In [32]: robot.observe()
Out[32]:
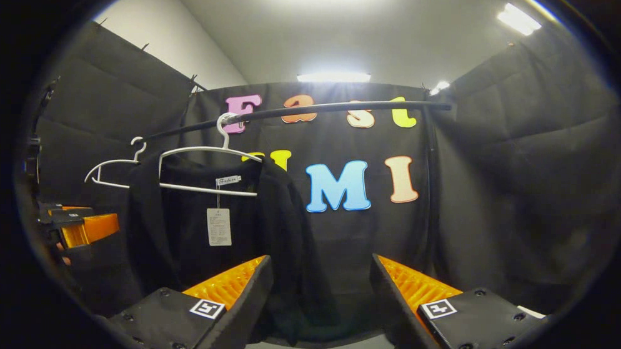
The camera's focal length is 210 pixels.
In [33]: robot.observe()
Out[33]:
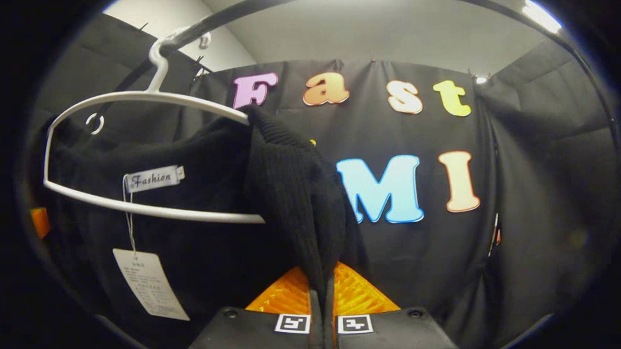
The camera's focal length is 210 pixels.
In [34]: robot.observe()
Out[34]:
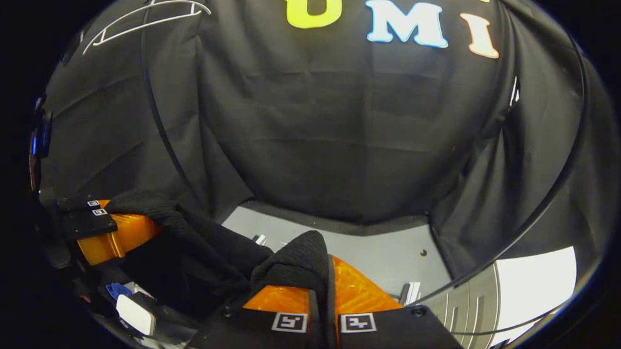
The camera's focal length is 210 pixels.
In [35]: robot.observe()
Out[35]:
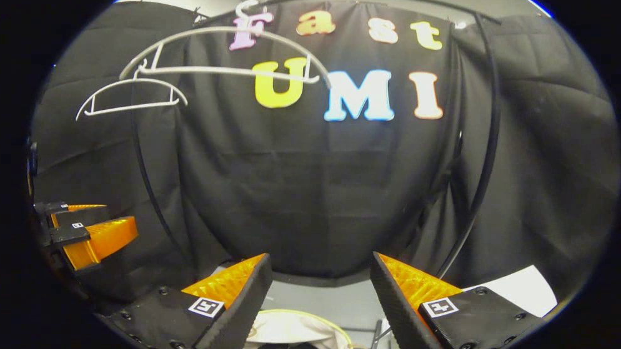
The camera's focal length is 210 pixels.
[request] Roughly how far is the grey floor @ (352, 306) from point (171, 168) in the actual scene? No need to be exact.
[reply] 1.4 m
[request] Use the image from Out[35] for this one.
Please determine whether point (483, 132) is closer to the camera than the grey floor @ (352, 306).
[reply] yes
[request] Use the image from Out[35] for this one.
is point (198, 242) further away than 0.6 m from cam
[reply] yes
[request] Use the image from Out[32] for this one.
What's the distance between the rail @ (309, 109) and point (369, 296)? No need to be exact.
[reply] 1.1 m
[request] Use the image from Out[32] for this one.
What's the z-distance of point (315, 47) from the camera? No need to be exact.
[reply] 2.2 m
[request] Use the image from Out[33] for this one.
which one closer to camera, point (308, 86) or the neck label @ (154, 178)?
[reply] the neck label @ (154, 178)
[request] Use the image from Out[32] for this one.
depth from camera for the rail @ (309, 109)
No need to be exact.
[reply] 0.4 m
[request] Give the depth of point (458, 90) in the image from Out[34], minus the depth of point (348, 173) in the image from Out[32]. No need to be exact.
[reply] -0.5 m
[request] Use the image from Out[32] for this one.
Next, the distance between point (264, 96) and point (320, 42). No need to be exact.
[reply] 1.6 m
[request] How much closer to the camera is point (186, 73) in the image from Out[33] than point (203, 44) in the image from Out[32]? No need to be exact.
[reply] 0.9 m
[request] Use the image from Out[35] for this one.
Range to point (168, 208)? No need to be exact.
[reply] 0.9 m
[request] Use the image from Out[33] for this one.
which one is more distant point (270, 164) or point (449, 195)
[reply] point (449, 195)
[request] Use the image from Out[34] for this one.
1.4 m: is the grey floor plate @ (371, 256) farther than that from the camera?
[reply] no
